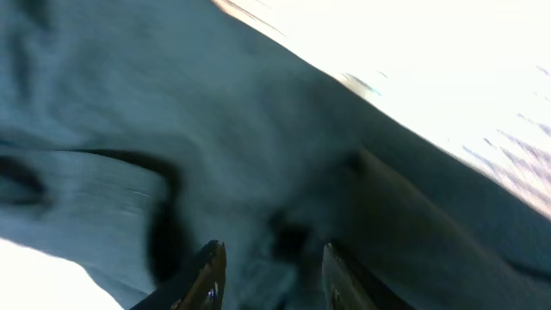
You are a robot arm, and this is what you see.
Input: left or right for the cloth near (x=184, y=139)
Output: left
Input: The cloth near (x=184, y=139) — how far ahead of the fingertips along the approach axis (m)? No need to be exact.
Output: approximately 0.07 meters
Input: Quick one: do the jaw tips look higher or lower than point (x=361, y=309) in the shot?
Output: higher
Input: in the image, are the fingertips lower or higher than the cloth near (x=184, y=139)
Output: lower
